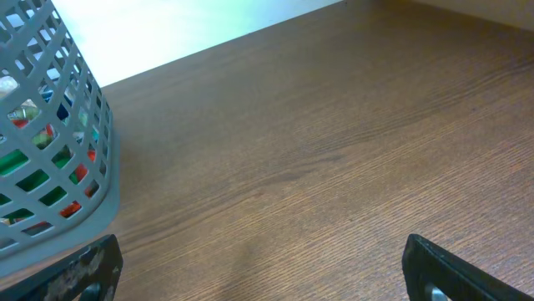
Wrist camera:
Hey, is the basket near 58,143 within 50 cm of your fingertips right now?
A: No
B: Yes
B: Yes
